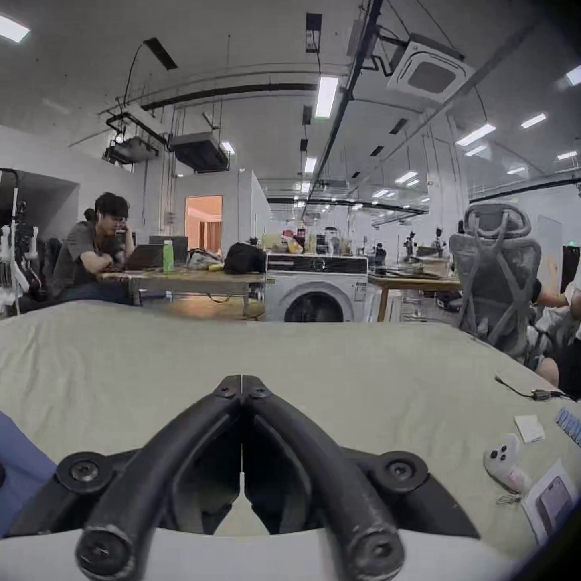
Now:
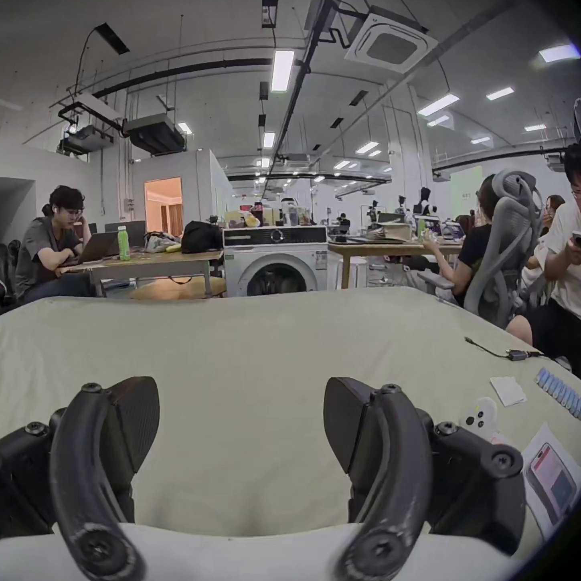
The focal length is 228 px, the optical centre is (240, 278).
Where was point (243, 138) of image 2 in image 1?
[284, 161]
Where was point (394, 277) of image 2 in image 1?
[428, 312]
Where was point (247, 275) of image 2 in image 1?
[286, 301]
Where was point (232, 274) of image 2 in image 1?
[272, 299]
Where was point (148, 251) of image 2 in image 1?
[190, 267]
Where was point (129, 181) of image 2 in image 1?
[171, 195]
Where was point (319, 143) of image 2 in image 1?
[359, 170]
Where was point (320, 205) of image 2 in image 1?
[357, 233]
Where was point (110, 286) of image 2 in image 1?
[146, 296]
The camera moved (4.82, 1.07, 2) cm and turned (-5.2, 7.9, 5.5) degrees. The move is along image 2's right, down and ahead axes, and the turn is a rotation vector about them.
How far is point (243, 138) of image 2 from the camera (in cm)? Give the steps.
In image 1: (284, 161)
Lens distortion: too large to triangulate
Estimated depth ≈ 702.3 cm
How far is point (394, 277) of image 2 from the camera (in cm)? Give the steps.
In image 1: (428, 312)
Lens distortion: too large to triangulate
Estimated depth ≈ 313.8 cm
